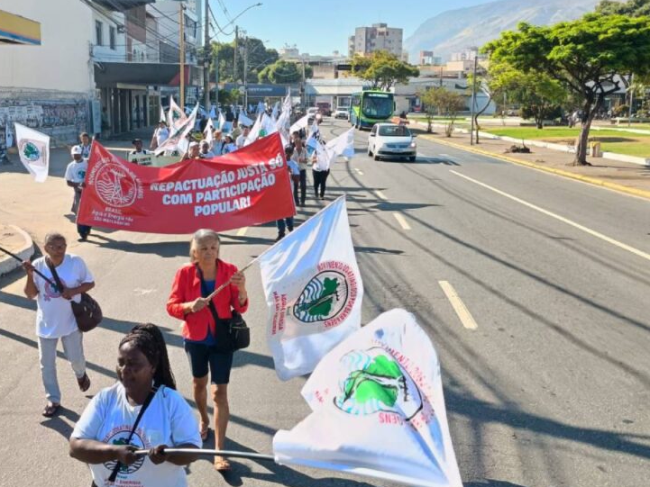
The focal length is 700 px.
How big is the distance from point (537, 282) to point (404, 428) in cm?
695

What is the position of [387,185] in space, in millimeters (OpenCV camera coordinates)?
(1908, -1780, 21553)

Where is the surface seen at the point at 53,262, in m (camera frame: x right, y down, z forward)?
(-2.18, 0.15, 5.50)

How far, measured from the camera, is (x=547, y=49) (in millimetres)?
26704

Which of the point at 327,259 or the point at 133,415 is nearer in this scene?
the point at 133,415

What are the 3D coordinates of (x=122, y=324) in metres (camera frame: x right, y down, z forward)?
(-2.28, 0.91, 7.71)

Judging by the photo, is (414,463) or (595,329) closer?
(414,463)

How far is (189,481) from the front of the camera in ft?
14.9

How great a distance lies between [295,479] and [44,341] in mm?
2370

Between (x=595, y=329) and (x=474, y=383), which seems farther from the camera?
(x=595, y=329)

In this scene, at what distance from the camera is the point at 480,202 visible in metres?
18.0

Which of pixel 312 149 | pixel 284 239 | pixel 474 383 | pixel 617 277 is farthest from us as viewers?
pixel 312 149

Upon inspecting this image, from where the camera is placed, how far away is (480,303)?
8.74 metres

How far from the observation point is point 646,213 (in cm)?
1663

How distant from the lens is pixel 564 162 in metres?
29.6

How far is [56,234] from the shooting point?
18.0 ft

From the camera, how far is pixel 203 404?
4.99m

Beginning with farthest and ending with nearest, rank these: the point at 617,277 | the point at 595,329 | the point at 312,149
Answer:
the point at 312,149, the point at 617,277, the point at 595,329

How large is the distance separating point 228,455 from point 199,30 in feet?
258

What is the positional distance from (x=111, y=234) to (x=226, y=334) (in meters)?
9.54

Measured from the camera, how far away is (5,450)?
4848 mm

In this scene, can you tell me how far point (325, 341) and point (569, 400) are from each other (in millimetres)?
2218

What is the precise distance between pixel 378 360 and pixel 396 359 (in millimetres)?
93
